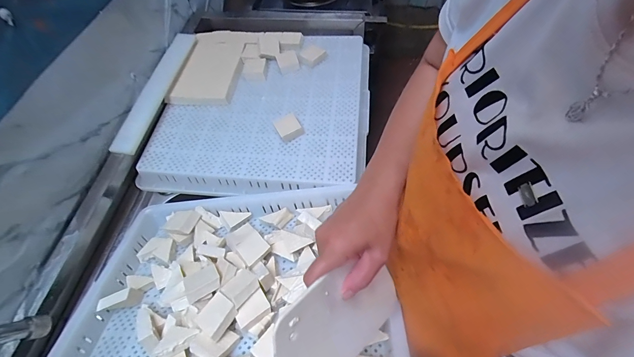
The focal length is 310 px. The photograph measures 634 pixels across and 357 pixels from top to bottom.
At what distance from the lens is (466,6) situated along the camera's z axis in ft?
0.87

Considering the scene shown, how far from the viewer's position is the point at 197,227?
0.59 meters

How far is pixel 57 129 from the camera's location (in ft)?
1.58

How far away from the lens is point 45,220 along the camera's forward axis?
1.602 ft

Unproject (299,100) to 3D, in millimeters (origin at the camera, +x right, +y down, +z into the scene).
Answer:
(-39, -174, 691)

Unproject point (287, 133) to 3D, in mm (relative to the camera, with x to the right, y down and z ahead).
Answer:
(-60, -91, 629)

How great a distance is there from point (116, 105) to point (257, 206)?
33.8cm

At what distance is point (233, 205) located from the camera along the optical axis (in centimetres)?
60.2

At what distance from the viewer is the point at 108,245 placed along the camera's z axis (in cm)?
58.6

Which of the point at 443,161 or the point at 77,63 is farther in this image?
the point at 77,63

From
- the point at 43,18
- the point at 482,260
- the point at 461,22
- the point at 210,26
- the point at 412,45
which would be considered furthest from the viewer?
the point at 412,45

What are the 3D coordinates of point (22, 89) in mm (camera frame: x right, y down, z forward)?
(-409, -124, 430)

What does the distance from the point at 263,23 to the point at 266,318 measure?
70.7 centimetres

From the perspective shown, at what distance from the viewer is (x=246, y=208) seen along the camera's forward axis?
1.975 ft

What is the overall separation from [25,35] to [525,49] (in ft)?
1.95

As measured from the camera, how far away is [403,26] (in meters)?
1.68

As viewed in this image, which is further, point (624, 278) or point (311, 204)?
point (311, 204)

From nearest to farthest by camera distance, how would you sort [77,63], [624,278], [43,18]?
[624,278]
[43,18]
[77,63]

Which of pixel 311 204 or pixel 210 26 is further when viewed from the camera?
pixel 210 26

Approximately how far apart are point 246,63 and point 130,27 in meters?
0.24

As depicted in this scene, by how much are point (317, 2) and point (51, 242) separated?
87.6 cm

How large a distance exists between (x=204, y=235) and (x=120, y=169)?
0.21m

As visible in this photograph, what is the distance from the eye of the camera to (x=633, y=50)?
0.470 feet
